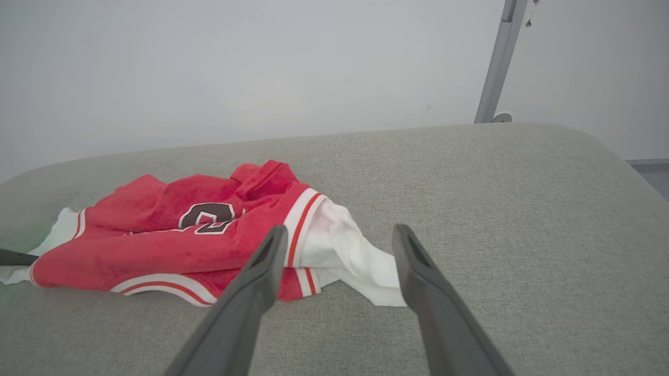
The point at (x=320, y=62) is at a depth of 0.486 metres.
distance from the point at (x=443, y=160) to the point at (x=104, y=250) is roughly 0.365 metres
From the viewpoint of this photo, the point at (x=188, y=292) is 0.209 metres away.
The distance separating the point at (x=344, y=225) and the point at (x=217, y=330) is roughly 0.113 metres.
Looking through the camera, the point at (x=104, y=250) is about 0.212 metres away.
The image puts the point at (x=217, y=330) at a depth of 0.063 metres.
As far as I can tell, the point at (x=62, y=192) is 0.378 metres from the camera.
